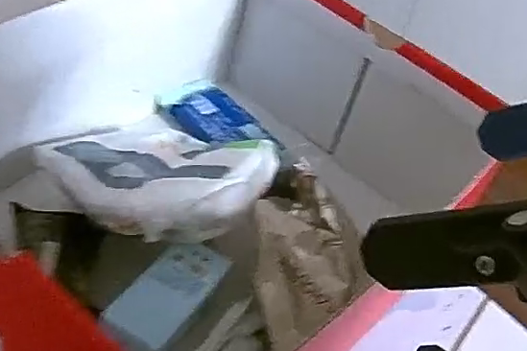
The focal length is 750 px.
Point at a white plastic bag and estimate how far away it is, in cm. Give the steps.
Location: (142, 180)
Endpoints: (45, 169), (259, 197)
Apparent size = √((259 - 45)² + (197 - 169)²) = 216 px
True size ≈ 10.4 cm
Distance = focal length · true size / apparent size = 750 · 10.4 / 216 = 36.1 cm
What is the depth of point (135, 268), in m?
0.36
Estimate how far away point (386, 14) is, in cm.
193.8
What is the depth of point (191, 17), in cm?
46.0
